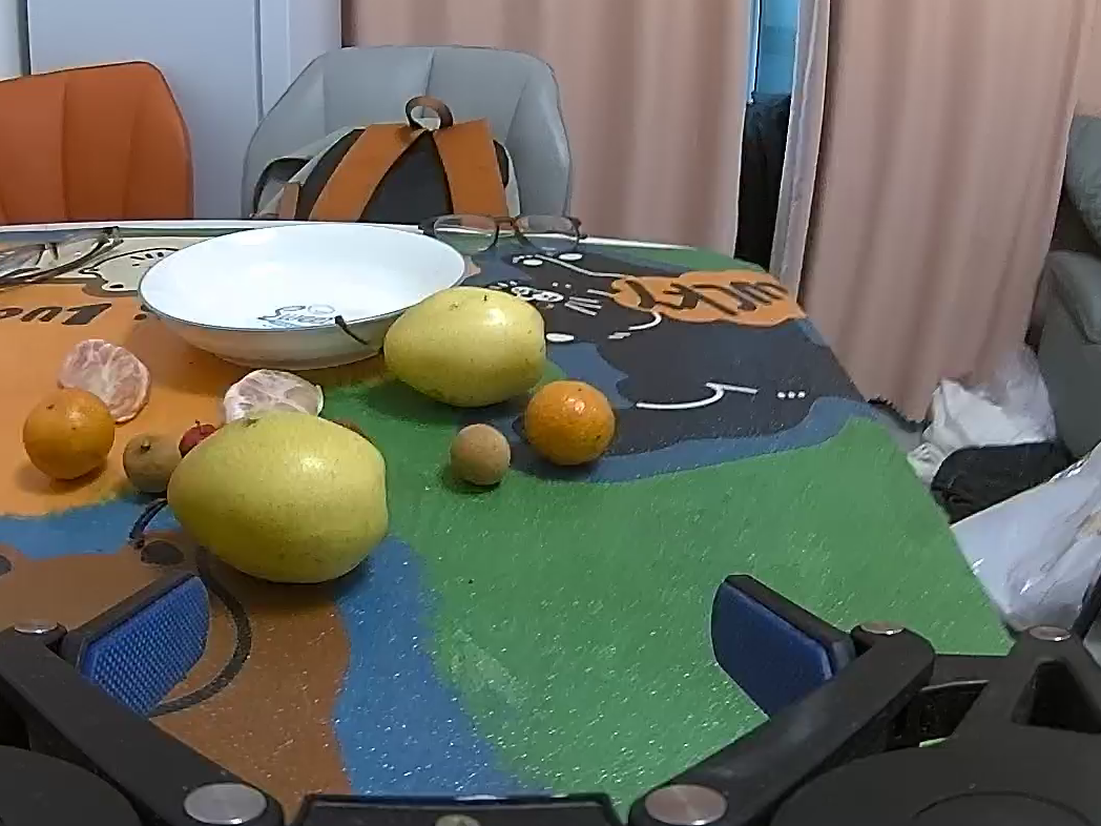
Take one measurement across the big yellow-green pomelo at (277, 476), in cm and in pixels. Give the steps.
Real span ≈ 5.9 cm
Opposite edges: (277, 411), (277, 581)
Span in pixels = 581 − 411 = 170 px
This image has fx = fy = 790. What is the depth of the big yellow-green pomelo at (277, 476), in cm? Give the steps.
Distance from the camera = focal length × real span ÷ span in pixels = 790 × 5.9 ÷ 170 = 27.4 cm
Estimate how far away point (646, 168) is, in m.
1.663
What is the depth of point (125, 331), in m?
0.490
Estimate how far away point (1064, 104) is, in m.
1.459
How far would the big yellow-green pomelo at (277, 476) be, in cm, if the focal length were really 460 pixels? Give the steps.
Distance from the camera = focal length × real span ÷ span in pixels = 460 × 5.9 ÷ 170 = 16.0 cm
